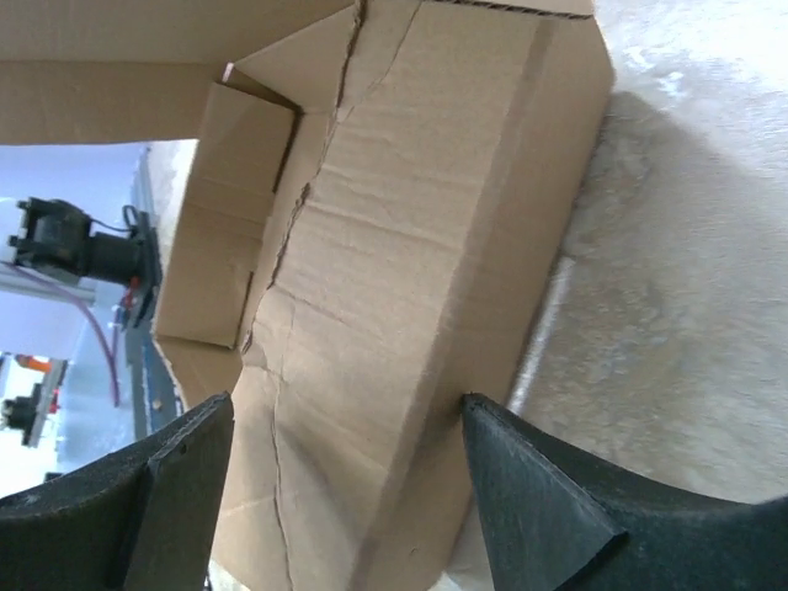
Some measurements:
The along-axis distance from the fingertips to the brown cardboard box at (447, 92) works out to 2.2 inches.
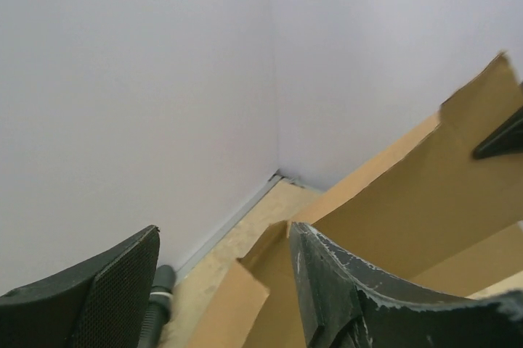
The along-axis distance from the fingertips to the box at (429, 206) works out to 4.9 inches.
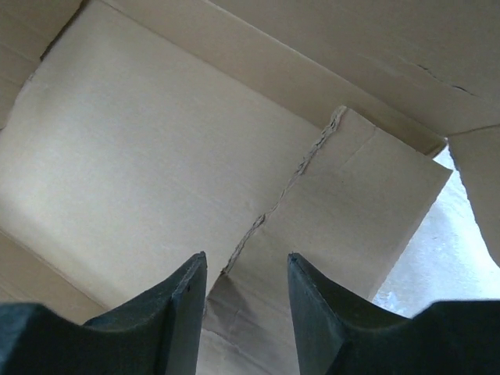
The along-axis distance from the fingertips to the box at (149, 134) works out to 4.2 inches.
